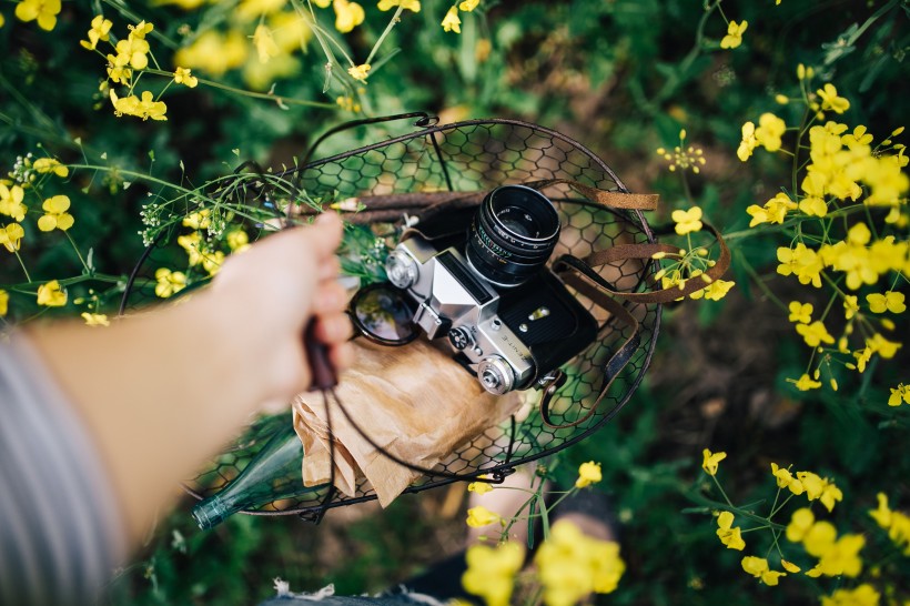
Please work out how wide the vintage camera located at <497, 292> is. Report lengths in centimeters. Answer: Around 11.5 cm across.
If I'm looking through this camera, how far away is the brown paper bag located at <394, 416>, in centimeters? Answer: Somewhere near 48.5 cm.
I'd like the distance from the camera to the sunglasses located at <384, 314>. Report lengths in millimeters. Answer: 535 mm or so.
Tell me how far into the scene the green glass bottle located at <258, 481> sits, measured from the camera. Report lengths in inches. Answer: 20.8 in, roughly.
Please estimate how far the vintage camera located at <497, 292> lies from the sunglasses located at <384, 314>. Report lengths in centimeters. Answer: Straight line: 8.6 cm.
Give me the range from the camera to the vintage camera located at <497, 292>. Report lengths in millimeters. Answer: I'd estimate 515 mm.
